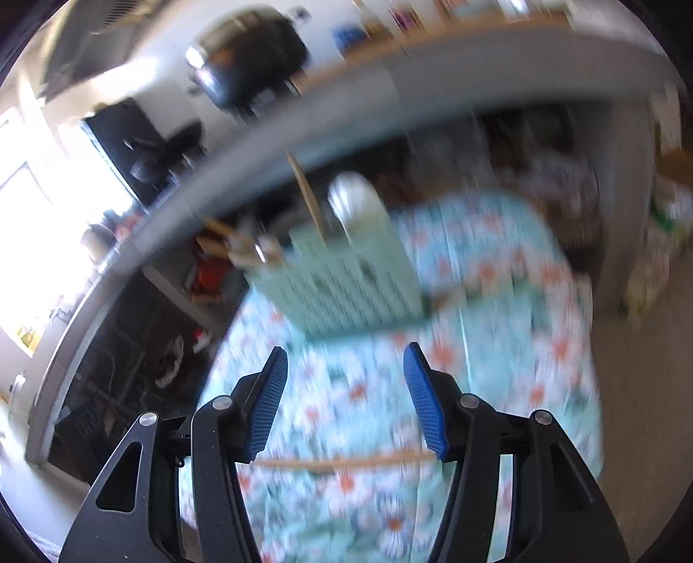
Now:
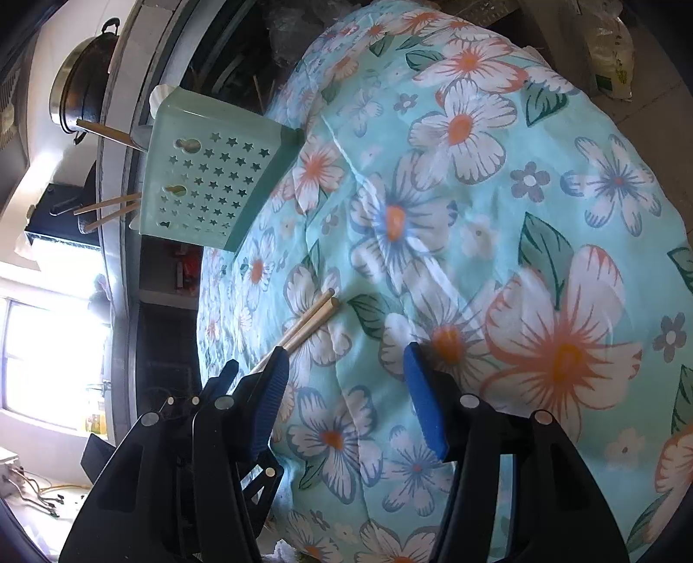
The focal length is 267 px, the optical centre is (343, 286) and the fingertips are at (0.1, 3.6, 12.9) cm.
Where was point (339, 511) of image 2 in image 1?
out of view
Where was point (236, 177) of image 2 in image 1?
[373, 310]
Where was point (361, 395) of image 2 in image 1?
[427, 505]
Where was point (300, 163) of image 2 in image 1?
[431, 340]
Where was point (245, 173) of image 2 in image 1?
[381, 312]
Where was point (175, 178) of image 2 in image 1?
[327, 275]
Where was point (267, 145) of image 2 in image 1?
[410, 302]
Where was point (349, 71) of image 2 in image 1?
[493, 288]
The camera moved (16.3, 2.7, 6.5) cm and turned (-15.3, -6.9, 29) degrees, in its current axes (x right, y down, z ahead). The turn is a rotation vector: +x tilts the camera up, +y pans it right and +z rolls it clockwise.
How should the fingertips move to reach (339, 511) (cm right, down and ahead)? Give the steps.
Match in image 1: out of view, so can't triangulate
Estimated depth ≈ 11.3 cm
Right of the camera ≈ -0.2 cm
Down from the camera ≈ 13.0 cm
Offset = (right, down, depth) - fingertips = (-0.2, 13.0, 11.3) - (0.1, 3.6, 12.9) = (-0.3, 9.4, -1.6) cm
Would the fingertips close on that exact spot? no
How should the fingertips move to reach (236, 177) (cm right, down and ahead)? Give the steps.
Match in image 1: (373, 310)
Lens distortion: too large to triangulate
Estimated depth ≈ 23.3 cm
Right of the camera ≈ -10.6 cm
Down from the camera ≈ -10.8 cm
Offset = (right, down, depth) - fingertips = (-10.6, -10.8, 23.3) - (0.1, 3.6, 12.9) = (-10.7, -14.4, 10.4) cm
Would the fingertips close on that exact spot? no
